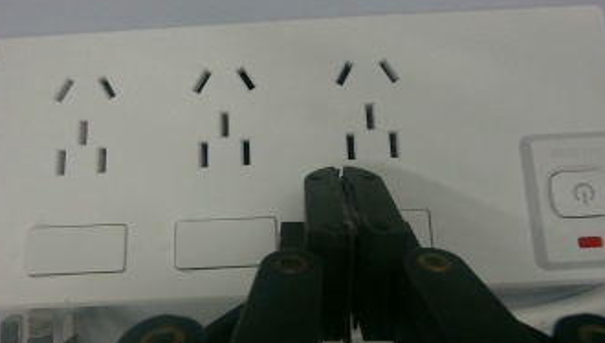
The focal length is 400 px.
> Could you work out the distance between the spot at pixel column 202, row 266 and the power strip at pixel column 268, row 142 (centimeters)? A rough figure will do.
~4 centimeters
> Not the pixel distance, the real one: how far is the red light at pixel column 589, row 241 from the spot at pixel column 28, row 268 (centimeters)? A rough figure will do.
~16 centimeters
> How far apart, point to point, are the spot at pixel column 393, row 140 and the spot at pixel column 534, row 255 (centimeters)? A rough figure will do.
~5 centimeters
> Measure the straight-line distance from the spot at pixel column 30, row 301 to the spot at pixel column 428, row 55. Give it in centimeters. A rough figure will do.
~14 centimeters
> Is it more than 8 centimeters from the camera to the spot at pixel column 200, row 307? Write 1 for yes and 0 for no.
1
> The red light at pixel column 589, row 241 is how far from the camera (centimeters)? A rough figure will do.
~11 centimeters
